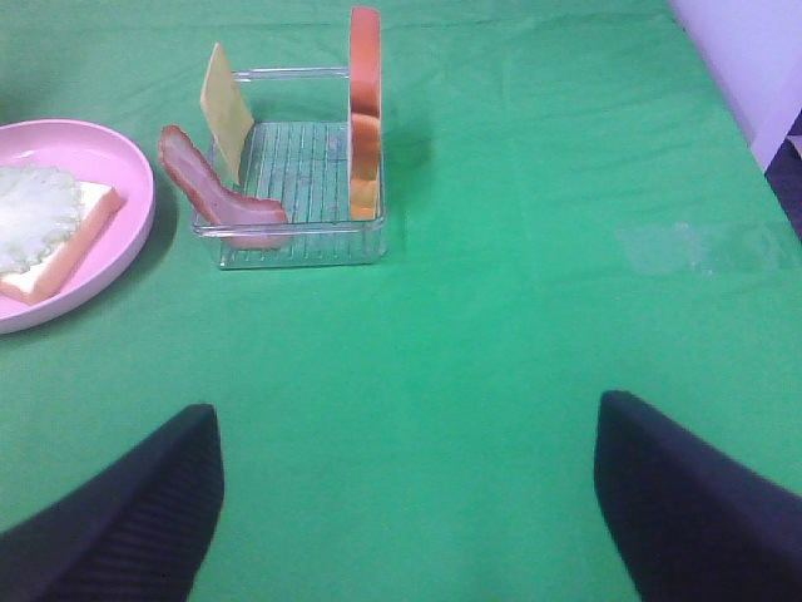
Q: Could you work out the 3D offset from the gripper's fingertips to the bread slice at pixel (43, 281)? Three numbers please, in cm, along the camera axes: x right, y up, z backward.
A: (-24.2, 2.9, -30.8)
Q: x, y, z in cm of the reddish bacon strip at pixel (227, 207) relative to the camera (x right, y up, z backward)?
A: (-12.4, 5.1, -44.7)
